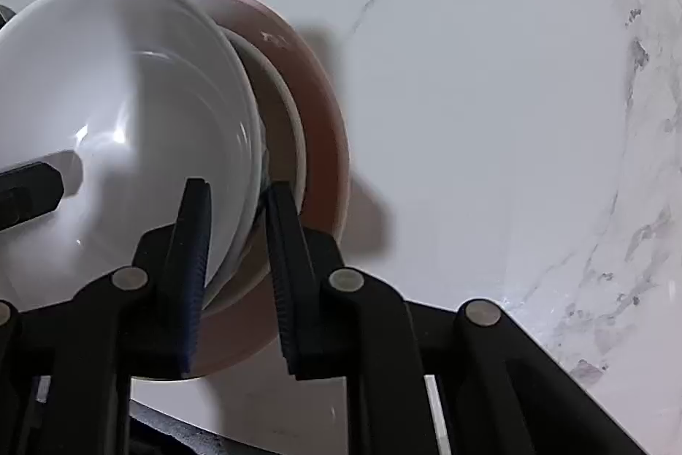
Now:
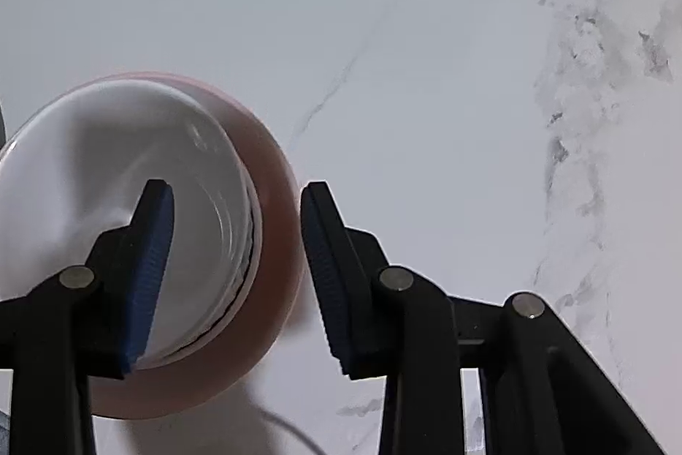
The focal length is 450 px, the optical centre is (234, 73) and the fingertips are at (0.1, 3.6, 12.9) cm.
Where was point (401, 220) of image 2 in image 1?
[462, 140]
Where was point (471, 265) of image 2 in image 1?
[541, 190]
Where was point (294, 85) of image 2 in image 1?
out of view
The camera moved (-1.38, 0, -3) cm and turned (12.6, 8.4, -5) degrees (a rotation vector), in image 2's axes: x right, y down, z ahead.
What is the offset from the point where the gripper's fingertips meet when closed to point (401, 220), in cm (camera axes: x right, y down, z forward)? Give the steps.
In image 1: (462, 140)
Lens distortion: too large to triangulate
Estimated depth: about 22.5 cm
Right of the camera: about 9.2 cm
Down from the camera: about 8.1 cm
From the fingertips = (right, down, depth) - fingertips = (9.2, 8.1, 22.5) - (0.1, 3.6, 12.9) = (9.1, 4.5, 9.6) cm
Would the fingertips close on that exact spot? no
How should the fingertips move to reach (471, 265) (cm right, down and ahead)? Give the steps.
In image 1: (541, 190)
Lens distortion: too large to triangulate
Estimated depth: about 20.2 cm
Right of the camera: about 12.8 cm
Down from the camera: about 10.3 cm
From the fingertips = (right, down, depth) - fingertips = (12.8, 10.3, 20.2) - (0.1, 3.6, 12.9) = (12.7, 6.7, 7.3) cm
Would the fingertips close on that exact spot? no
